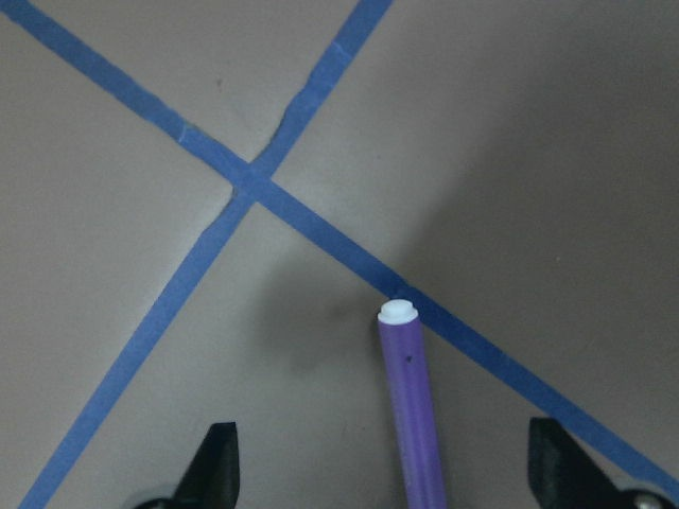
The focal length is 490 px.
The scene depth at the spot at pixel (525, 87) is 0.175 metres.
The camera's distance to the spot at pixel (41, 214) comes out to 0.197 metres.
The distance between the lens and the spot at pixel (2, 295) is 0.205 metres.
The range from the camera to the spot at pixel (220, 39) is 0.179 metres.
